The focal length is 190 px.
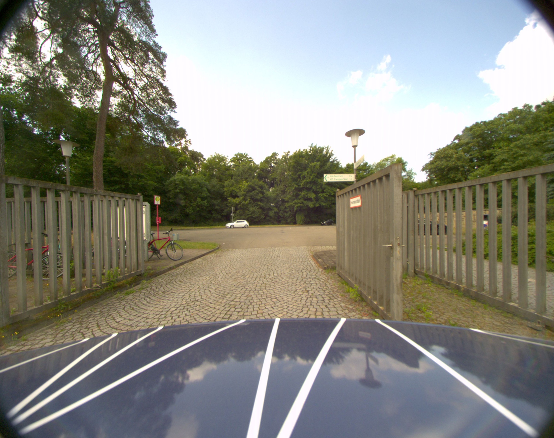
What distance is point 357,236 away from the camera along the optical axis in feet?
11.8

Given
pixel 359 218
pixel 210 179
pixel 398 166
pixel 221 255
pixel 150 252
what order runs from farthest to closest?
pixel 398 166 → pixel 210 179 → pixel 221 255 → pixel 150 252 → pixel 359 218

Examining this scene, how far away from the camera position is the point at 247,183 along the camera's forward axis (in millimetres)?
44972

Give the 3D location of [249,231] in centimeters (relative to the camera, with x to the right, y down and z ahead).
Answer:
(-360, 134, 2488)

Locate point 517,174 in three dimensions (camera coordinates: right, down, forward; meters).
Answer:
(29.48, -5.76, 23.93)

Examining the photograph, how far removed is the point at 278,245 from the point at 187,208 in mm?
37883

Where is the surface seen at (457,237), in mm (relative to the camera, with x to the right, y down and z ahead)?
(3578, 332, 3880)

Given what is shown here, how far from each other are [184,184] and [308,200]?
26.3 m

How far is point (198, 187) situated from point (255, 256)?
33.9 m

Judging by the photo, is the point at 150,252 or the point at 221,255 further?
the point at 221,255

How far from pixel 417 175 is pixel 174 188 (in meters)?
66.9

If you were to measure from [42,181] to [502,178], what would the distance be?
60.9 metres

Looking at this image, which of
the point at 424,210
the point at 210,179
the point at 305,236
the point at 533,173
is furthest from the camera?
the point at 210,179

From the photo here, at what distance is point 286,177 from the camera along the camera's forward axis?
52596 millimetres

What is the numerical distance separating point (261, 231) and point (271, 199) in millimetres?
24956

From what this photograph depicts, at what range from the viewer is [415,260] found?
193 inches

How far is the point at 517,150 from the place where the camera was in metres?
24.6

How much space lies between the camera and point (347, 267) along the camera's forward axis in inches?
170

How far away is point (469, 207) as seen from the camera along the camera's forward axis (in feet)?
11.5

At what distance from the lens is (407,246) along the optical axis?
16.2 feet

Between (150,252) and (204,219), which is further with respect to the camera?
(204,219)

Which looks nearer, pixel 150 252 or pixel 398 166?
pixel 150 252

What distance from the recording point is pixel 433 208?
4338 mm
